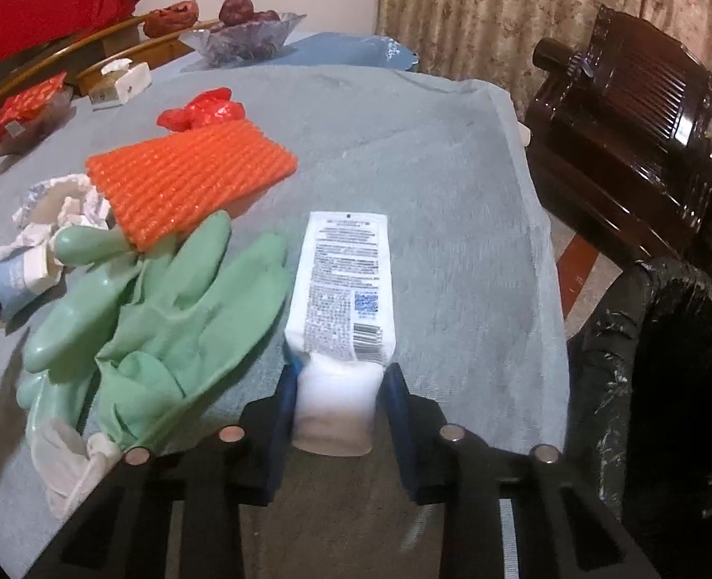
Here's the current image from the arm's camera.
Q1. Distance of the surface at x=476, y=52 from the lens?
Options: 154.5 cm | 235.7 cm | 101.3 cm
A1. 154.5 cm

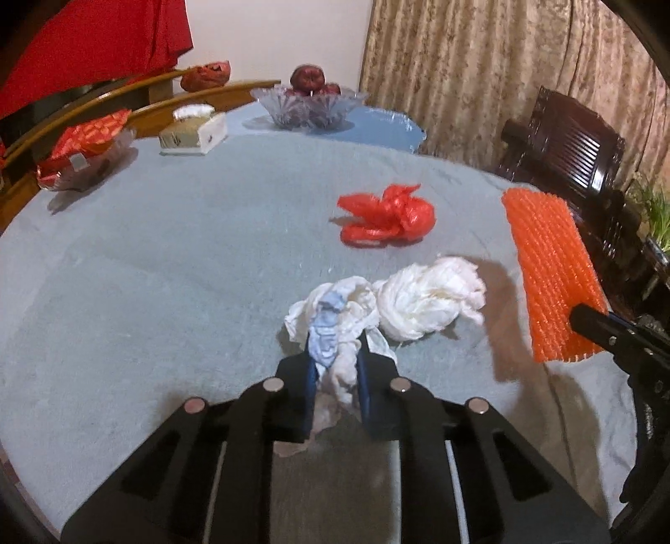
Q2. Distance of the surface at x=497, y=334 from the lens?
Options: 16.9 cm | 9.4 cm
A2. 16.9 cm

